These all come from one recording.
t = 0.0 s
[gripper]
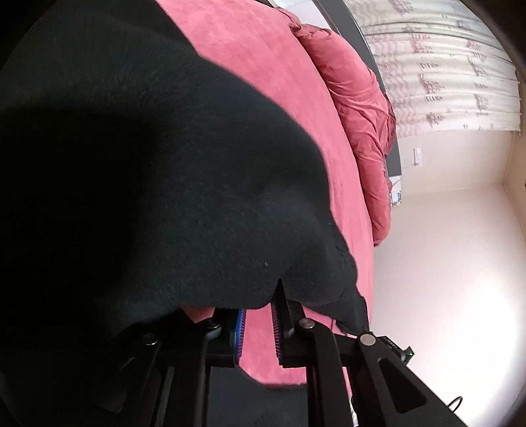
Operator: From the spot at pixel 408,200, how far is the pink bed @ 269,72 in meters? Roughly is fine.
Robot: ~2.7 m
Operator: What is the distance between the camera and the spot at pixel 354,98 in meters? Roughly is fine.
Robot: ~0.8 m
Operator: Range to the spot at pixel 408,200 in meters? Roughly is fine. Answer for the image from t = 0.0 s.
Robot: ~2.1 m
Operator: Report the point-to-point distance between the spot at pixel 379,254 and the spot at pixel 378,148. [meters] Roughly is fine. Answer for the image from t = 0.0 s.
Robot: ~1.4 m
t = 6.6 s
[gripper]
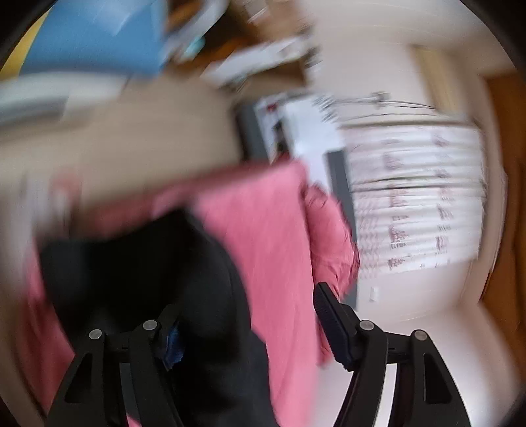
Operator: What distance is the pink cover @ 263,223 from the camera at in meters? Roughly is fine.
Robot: ~0.5 m
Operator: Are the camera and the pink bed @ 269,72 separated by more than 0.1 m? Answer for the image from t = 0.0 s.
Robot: yes
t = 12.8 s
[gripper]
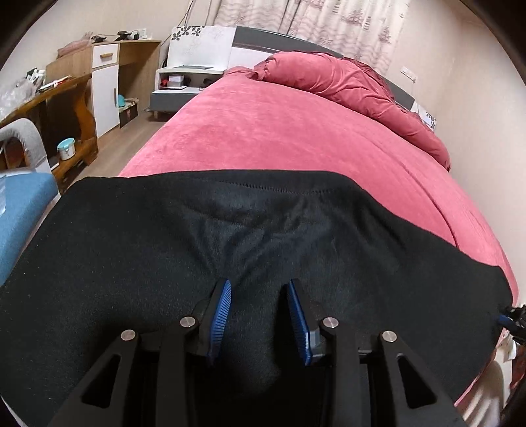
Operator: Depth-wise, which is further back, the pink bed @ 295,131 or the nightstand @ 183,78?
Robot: the nightstand
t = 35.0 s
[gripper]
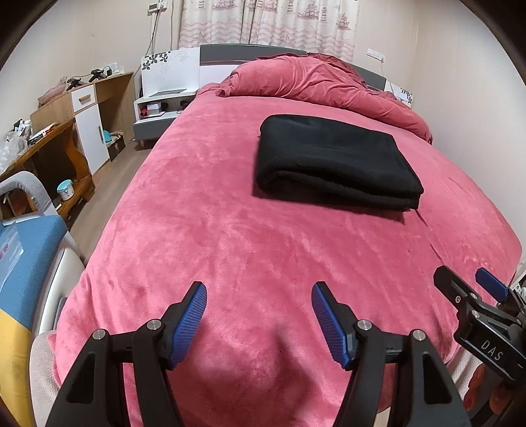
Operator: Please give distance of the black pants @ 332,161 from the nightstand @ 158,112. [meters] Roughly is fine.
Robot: ~1.7 m
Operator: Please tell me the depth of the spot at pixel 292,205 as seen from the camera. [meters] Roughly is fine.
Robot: ~0.3 m
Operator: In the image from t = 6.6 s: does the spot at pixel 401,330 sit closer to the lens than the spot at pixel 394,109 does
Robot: no
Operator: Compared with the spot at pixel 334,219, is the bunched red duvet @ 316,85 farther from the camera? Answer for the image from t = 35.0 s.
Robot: yes
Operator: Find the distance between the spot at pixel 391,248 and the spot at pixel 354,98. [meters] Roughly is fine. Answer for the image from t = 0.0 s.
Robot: ~1.8 m
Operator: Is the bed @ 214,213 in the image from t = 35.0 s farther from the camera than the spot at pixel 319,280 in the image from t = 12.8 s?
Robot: yes
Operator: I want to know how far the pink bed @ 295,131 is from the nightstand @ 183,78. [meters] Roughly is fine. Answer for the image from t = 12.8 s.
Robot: ~1.5 m
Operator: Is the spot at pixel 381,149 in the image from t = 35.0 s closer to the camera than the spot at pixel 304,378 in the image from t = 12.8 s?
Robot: no
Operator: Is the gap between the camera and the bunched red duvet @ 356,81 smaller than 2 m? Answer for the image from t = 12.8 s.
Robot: yes
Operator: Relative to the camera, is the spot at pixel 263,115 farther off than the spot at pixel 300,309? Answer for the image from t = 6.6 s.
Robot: yes
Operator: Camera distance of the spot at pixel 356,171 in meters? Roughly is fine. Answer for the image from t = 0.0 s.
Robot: ~0.9 m
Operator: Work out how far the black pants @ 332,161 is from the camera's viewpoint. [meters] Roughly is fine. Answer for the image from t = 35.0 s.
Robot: ~0.3 m
